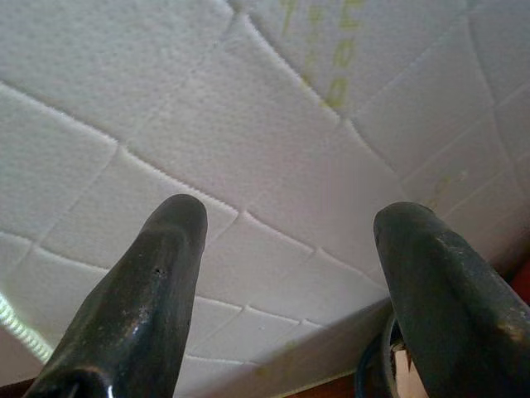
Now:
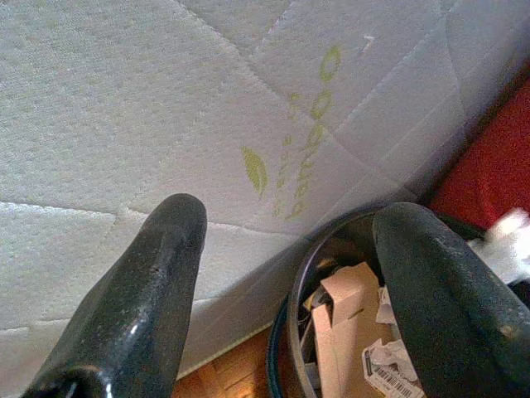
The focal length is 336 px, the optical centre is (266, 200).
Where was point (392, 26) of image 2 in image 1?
[478, 168]
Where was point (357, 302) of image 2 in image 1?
hidden
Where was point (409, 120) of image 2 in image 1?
[490, 217]
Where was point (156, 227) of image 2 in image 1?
on the gripper
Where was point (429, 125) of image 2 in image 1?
[506, 222]
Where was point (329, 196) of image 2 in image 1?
hidden
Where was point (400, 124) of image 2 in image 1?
[483, 219]
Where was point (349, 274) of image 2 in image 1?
hidden
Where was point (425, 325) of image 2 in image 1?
on the gripper
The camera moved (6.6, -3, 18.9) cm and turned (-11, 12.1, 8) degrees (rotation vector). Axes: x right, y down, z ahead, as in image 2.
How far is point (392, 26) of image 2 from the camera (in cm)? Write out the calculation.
Match in image 1: (478, 168)
Lens distortion: small
Without the rotation = (478, 168) rotated by (11, -12.1, -8) degrees = (386, 84)
Shift in y = 84 - 26 = 58 px
Pixels from centre = 84 - 200 = -116 px
Depth = (focal length * move down - pixels from centre * move ahead) / shift = (336 * (-3) - (-116) * 18.9) / 58 = (-1008 - (-2192.4)) / 58 = 1184.4 / 58 = 20.4 cm
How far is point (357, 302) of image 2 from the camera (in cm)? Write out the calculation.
Match in image 1: hidden, so can't triangulate
Depth by eye ≈ 40.7 cm
